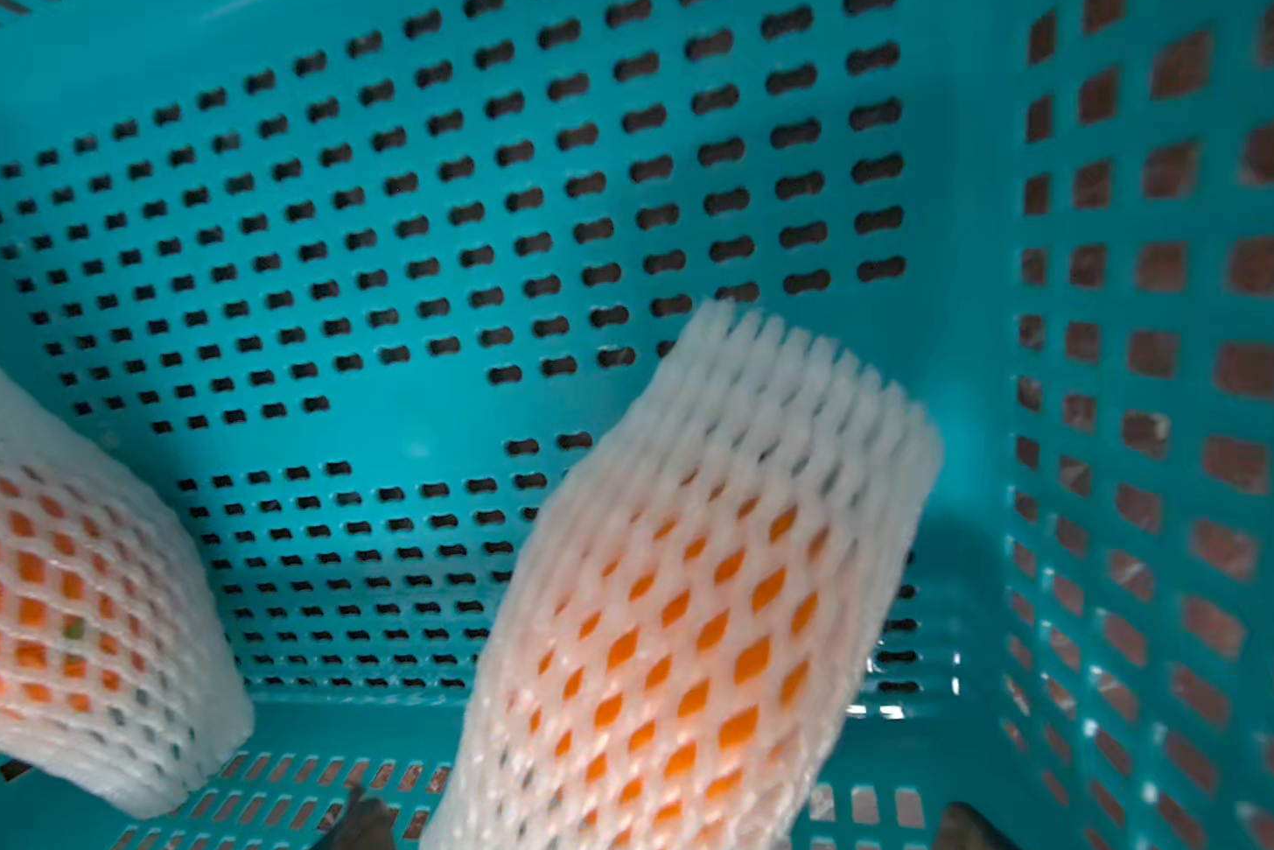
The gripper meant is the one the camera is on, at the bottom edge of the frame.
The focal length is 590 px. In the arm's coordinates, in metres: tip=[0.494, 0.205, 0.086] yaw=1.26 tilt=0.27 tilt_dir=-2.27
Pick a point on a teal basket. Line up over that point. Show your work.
Teal basket: at (336, 221)
Spot straight below the gripper: (668, 804)
Gap right in the picture ~ -0.100 m
Gap up in the picture ~ 0.086 m
Picture right, in the arm's axes = (cos(yaw), sin(yaw)) = (cos(1.26), sin(1.26)) = (0.306, 0.952)
Picture up, in the arm's axes = (-sin(yaw), cos(yaw)) = (-0.952, 0.306)
Move = gap right * picture right + gap up * picture up = -0.100 * (0.306, 0.952) + 0.086 * (-0.952, 0.306) = (-0.112, -0.069) m
Target = tip + move = (0.494, 0.205) + (-0.112, -0.069) = (0.382, 0.136) m
Distance to move = sqrt((-0.112)**2 + (-0.069)**2) = 0.132 m
Lined up already (within 0.02 m)? 0.132 >= 0.02, so no
